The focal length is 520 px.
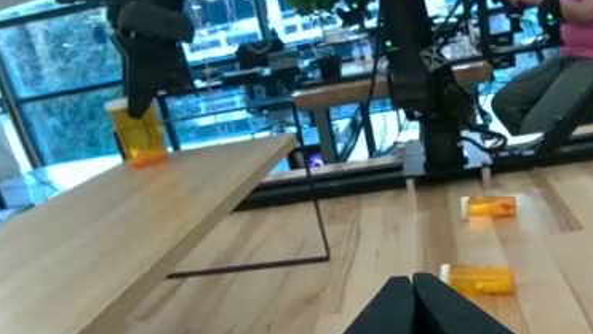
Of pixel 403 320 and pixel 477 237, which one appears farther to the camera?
pixel 477 237

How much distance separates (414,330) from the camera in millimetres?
81

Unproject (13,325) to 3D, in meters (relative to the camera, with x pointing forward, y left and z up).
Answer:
(0.238, 0.123, -0.070)

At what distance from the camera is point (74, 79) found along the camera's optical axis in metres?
4.66

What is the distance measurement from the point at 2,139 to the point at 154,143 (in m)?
4.54

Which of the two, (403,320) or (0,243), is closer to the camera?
(403,320)

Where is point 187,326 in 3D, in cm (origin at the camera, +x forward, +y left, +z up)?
(50.2, 10.3, -15.4)

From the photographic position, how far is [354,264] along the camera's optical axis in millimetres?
547

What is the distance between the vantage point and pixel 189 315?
527 millimetres

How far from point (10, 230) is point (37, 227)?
0.02 metres

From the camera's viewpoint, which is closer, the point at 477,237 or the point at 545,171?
the point at 477,237

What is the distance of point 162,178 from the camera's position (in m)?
0.46

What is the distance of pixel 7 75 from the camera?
185.02 inches

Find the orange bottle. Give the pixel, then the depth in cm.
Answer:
(138, 135), 51.6 cm

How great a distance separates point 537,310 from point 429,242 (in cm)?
17.7

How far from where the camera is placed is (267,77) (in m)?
4.35

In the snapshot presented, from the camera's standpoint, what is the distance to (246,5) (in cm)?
427.0

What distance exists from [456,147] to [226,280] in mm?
374
